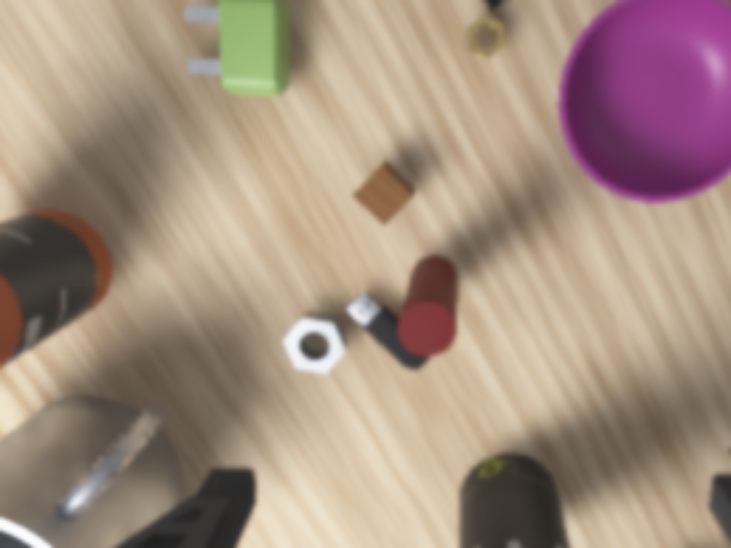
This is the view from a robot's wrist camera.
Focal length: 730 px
What is the depth value of the plug seen at x=246, y=40?
[a] 0.319 meters
[b] 0.149 meters
[a]
how far the bowl seen at x=664, y=94 from the block seen at x=385, y=193
[a] 1.044 meters
[b] 0.529 meters
[c] 0.268 meters
[d] 0.136 meters
[d]
the camera and the point at x=119, y=88 less than 0.2 meters apart?
[a] Yes
[b] No
[b]
I'm wondering how far the USB stick seen at x=385, y=329 is from the nut seen at x=317, y=357.
[a] 0.038 meters
[b] 0.081 meters
[c] 0.055 meters
[d] 0.026 meters
[a]
How far apart, point to point, are the plug seen at x=246, y=40 and the point at x=167, y=331?
[a] 0.071 meters
[b] 0.152 meters
[b]
I want the one farther from the camera, the nut seen at x=317, y=357 or the bowl seen at x=664, y=94.
[a] the bowl
[b] the nut
[b]
Distance of the block seen at x=385, y=193 from the lens?
[a] 0.097 meters
[b] 0.220 meters
[c] 0.146 meters
[d] 0.330 meters
[d]
